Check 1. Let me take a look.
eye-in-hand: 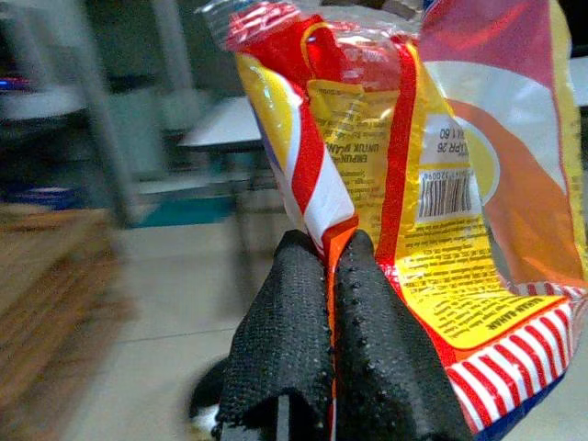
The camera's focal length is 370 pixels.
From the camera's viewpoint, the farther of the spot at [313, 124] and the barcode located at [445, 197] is the barcode located at [445, 197].
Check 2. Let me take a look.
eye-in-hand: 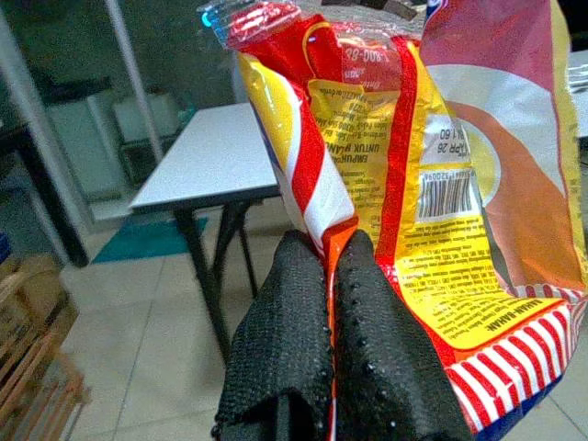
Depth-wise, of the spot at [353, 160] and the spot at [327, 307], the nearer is the spot at [327, 307].
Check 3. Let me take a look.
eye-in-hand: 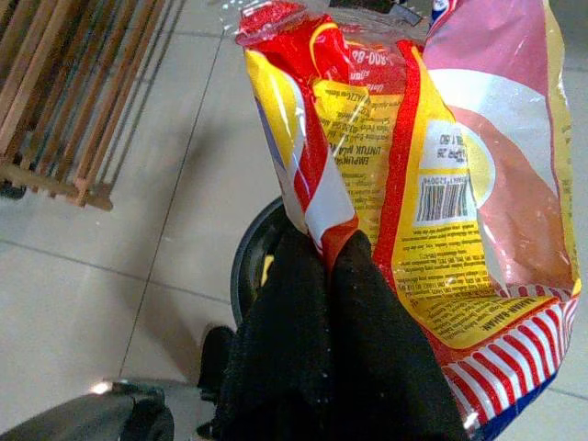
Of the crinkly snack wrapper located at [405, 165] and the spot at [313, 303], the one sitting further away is the crinkly snack wrapper located at [405, 165].
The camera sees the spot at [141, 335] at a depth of 680 millimetres.
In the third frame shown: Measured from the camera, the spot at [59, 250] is 765 millimetres away.
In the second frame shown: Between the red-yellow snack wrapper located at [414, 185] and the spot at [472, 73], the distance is 42 millimetres.
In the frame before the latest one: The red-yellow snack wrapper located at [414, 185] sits 128 millimetres from the camera.
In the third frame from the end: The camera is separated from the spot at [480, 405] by 92 millimetres.
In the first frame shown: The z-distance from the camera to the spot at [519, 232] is 140 millimetres.
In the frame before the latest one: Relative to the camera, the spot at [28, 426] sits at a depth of 956 millimetres.
